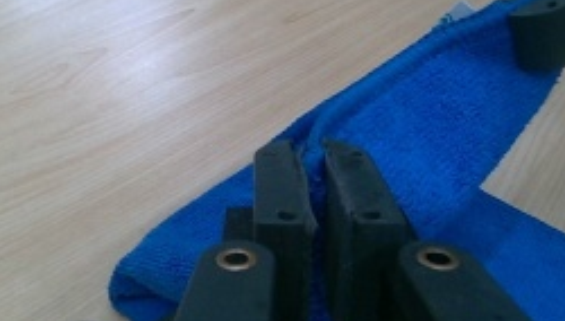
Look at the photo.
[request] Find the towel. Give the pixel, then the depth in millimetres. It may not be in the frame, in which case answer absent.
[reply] (444, 120), 141 mm
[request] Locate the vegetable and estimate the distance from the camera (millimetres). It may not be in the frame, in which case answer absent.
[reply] absent
